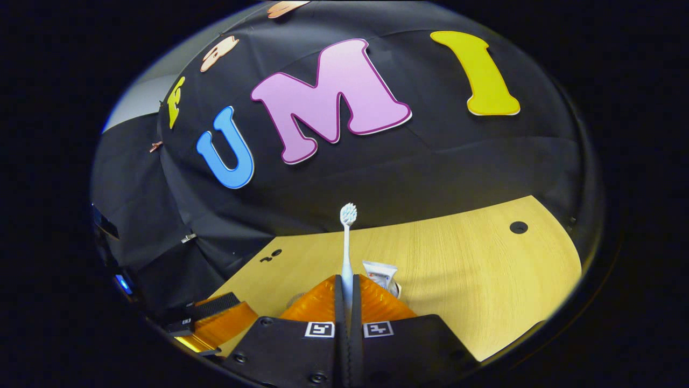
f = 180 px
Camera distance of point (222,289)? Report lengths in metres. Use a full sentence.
From the viewpoint of this photo, point (222,289) is 0.483 metres away.
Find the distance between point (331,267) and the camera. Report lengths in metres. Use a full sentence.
In this image, the depth of point (331,267) is roughly 0.464 metres.
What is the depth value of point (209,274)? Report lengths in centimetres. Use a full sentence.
In this image, the depth of point (209,274) is roughly 63.5 centimetres.
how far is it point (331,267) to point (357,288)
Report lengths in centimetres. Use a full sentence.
distance from point (331,267) to point (357,288) is roughly 38.5 centimetres
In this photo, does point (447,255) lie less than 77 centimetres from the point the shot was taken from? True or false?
true
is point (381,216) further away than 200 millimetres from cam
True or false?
true
